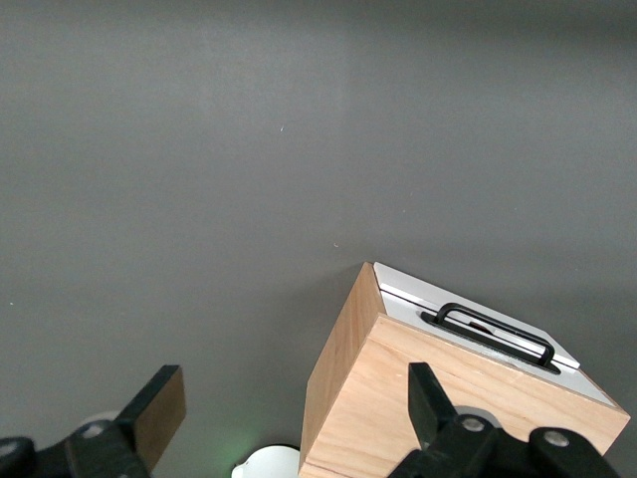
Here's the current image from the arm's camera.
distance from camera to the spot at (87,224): 64.1 cm
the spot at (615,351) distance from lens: 67.4 cm
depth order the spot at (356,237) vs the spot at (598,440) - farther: the spot at (356,237)
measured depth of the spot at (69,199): 63.1 cm
